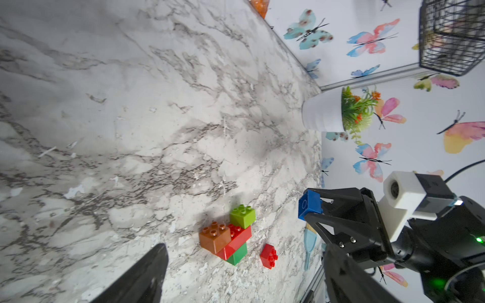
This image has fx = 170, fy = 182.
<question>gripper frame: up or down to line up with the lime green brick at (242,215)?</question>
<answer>down</answer>
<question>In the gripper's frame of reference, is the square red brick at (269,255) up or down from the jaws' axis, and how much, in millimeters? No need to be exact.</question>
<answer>down 252 millimeters</answer>
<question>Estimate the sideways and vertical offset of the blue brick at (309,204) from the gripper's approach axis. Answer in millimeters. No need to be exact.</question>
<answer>right 85 millimeters / down 68 millimeters</answer>
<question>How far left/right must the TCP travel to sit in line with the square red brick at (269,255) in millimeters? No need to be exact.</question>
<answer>right 52 millimeters</answer>
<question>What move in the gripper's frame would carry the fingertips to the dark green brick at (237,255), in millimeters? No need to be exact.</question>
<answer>left 11 millimeters / down 155 millimeters / forward 102 millimeters</answer>
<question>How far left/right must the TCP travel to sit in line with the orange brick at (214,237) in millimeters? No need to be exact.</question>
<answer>left 40 millimeters</answer>
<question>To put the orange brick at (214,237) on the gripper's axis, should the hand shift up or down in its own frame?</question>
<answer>down</answer>
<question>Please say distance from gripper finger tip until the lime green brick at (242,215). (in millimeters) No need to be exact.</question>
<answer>184 millimeters</answer>
